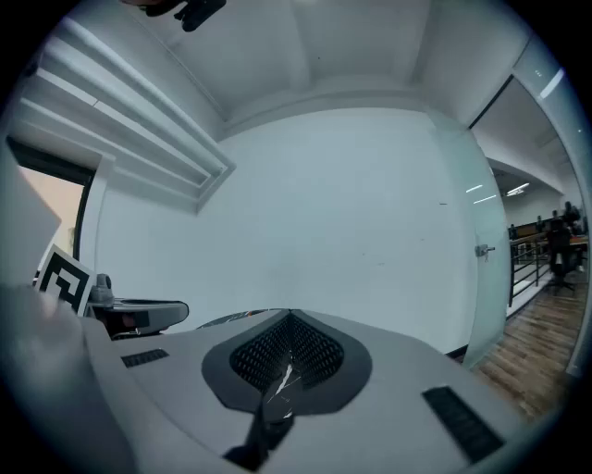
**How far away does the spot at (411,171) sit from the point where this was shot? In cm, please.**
I'd say 88.8 cm.

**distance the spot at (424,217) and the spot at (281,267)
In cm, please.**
They're about 116.6 cm apart.

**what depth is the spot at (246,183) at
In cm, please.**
The spot at (246,183) sits about 118.6 cm away.

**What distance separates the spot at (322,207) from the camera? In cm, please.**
The camera is 101.9 cm from the spot at (322,207).

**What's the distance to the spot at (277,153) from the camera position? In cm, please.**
115.7 cm.

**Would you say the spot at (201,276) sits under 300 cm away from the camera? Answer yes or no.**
Yes

